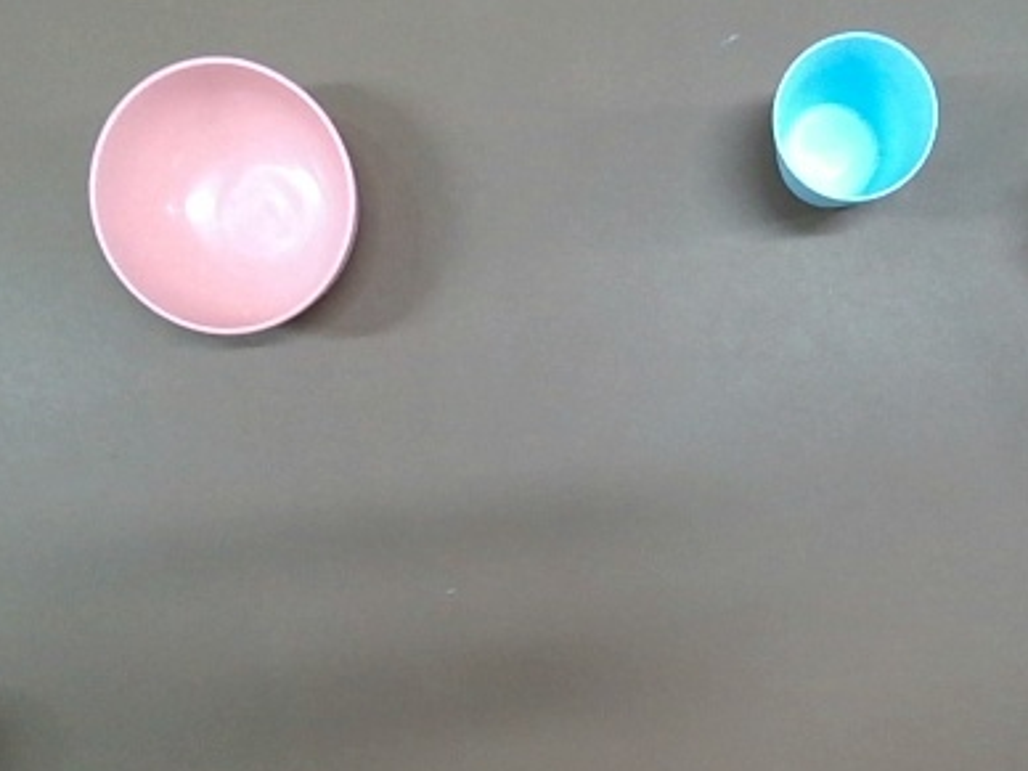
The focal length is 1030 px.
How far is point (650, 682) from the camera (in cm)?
59.2
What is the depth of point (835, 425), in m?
0.571
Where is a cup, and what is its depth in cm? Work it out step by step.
Pixel: (854, 102)
Edges: (842, 36), (869, 200)
Span in the image = sqrt((869 - 842)^2 + (200 - 36)^2) = 166 px
True span: about 8.2 cm
Depth = focal length * true span / span in the image = 1030 * 8.2 / 166 = 50.9 cm
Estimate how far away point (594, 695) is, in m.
0.594
